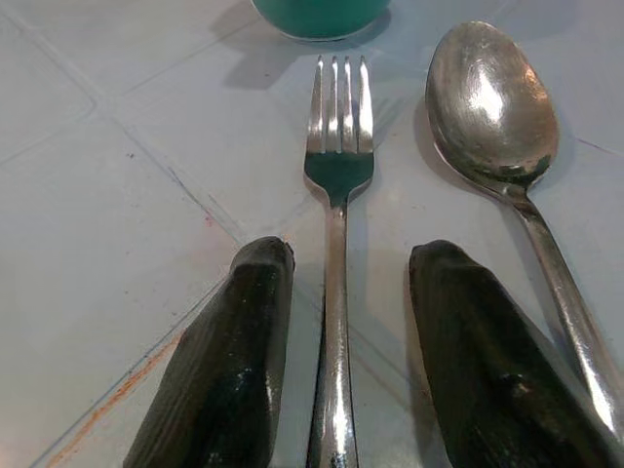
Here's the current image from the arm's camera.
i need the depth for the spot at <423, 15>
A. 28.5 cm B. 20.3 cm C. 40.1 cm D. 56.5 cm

B

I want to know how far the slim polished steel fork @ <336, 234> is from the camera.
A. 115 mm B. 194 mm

A

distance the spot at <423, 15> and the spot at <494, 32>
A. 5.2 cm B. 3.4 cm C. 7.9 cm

C

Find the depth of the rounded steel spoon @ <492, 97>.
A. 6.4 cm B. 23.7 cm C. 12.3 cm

C

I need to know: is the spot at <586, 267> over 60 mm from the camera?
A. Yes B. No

A

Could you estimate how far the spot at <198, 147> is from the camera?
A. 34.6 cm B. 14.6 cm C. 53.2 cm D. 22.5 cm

B

